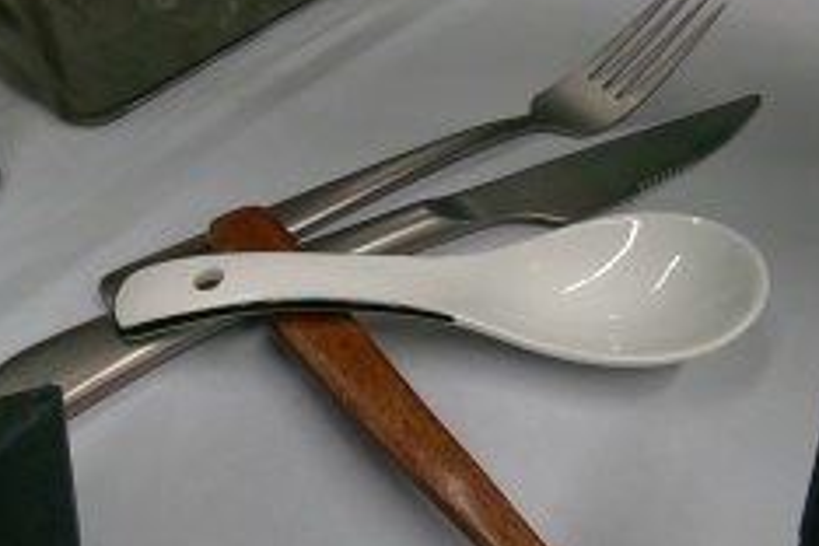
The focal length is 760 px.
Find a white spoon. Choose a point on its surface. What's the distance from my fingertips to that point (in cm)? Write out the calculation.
Where the fingertips would meet: at (435, 414), depth ≈ 11.4 cm
White spoon: at (631, 288), depth ≈ 16.6 cm
Forward = object depth − fingertip depth = 16.6 − 11.4 = 5.2 cm
Right of the fingertips ≈ 4.7 cm
Down from the fingertips ≈ -2.4 cm
Distance = √(forward² + right² + down²) = √(5.2² + 4.7² + (-2.4)²) = 7.4 cm
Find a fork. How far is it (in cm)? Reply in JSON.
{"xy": [603, 89], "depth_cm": 23.0}
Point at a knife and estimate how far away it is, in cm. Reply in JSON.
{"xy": [565, 190], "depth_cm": 19.8}
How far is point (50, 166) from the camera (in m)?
0.19
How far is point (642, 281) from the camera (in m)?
0.17
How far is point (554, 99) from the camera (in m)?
0.22
